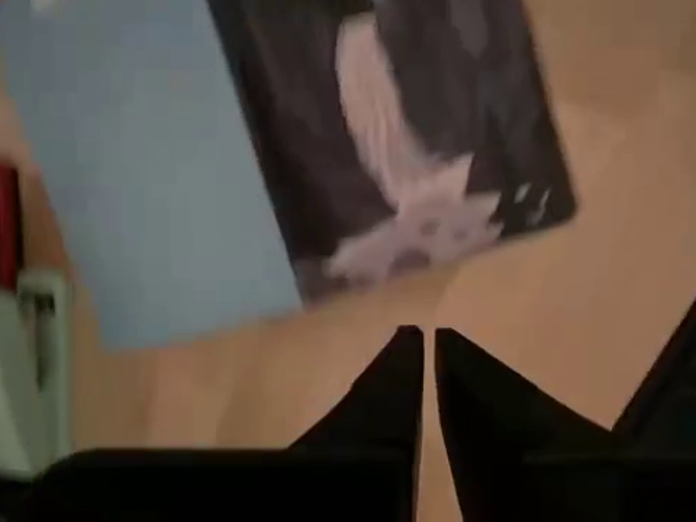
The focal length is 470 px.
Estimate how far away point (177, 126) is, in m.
0.28
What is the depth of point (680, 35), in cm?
23.8
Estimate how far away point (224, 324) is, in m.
0.29
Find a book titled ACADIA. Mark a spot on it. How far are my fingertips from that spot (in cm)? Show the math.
Where the fingertips would meet: at (425, 347), depth ~ 11.0 cm
Book titled ACADIA: at (296, 147), depth ~ 26.9 cm
Ahead = object depth - fingertip depth = 26.9 - 11.0 = 15.9 cm
Right of the fingertips ~ -5.9 cm
Down from the fingertips ~ -8.7 cm
Total distance = sqrt(ahead**2 + right**2 + down**2) = sqrt(15.9**2 + (-5.9)**2 + (-8.7)**2) = 19.1 cm
